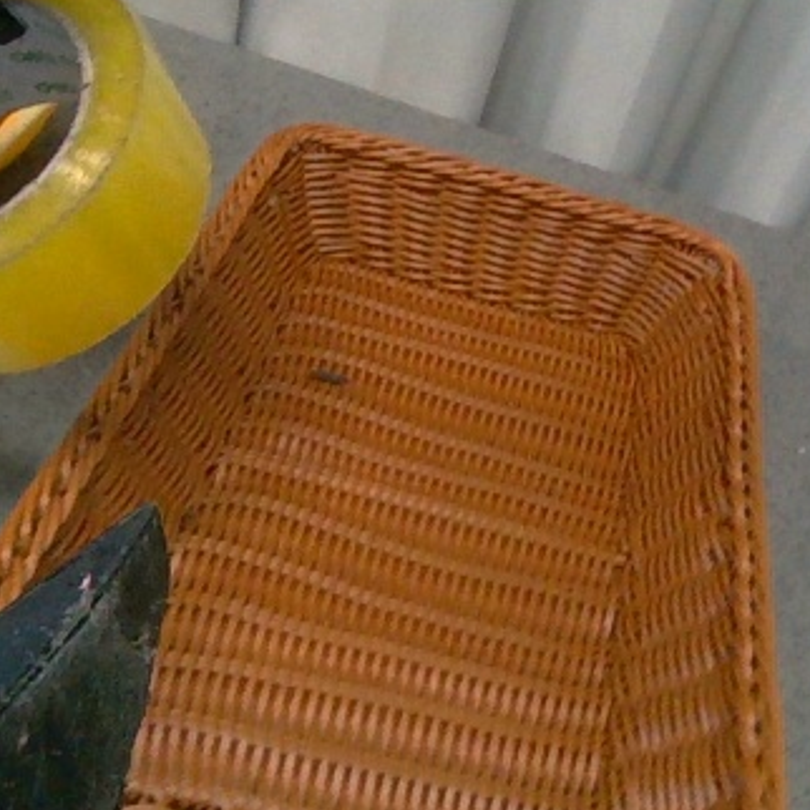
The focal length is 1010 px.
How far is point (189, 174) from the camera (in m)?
0.281
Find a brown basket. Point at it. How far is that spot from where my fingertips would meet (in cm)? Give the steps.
Where the fingertips would meet: pixel (561, 532), depth ≈ 10.0 cm
Brown basket: pixel (433, 418), depth ≈ 44.2 cm
Ahead = object depth − fingertip depth = 44.2 − 10.0 = 34.2 cm
Right of the fingertips ≈ -2.9 cm
Down from the fingertips ≈ 2.7 cm
Total distance = √(ahead² + right² + down²) = √(34.2² + (-2.9)² + 2.7²) = 34.4 cm
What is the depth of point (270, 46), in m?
0.674
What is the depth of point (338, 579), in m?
0.370
